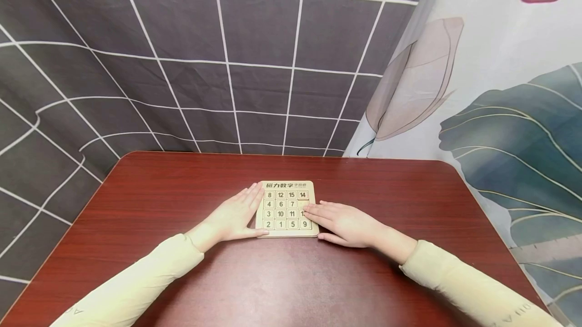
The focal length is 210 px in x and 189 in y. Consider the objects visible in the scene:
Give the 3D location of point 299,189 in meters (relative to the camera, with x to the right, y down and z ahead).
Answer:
(0.031, 0.077, 0.561)

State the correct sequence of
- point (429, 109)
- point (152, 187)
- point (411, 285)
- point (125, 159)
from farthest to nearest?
point (125, 159) → point (152, 187) → point (429, 109) → point (411, 285)

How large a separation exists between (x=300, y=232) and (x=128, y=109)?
52.8 centimetres

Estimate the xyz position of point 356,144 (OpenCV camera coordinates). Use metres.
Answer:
(0.199, -0.062, 0.619)

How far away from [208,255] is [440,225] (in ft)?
1.76

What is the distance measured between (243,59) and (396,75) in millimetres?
334

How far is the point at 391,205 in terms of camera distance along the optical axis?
0.54 metres

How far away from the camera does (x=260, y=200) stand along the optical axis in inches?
20.94

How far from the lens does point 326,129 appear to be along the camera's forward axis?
55.5 centimetres

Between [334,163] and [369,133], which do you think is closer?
[369,133]

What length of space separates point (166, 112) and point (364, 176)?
1.826ft

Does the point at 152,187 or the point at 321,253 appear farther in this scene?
the point at 152,187

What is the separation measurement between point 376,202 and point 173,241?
0.46 meters

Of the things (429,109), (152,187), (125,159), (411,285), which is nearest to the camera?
(411,285)

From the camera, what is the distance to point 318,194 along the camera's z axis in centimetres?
55.9

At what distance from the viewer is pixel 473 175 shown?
60.4 cm

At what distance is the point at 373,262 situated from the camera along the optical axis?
0.47 metres

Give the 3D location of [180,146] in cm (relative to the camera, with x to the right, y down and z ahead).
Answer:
(-31.8, -5.7, 63.5)

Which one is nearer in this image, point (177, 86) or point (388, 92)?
point (177, 86)

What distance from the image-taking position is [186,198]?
53.9cm

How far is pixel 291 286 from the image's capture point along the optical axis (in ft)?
1.39

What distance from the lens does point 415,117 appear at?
0.52 meters

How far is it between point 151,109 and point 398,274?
69.6 cm
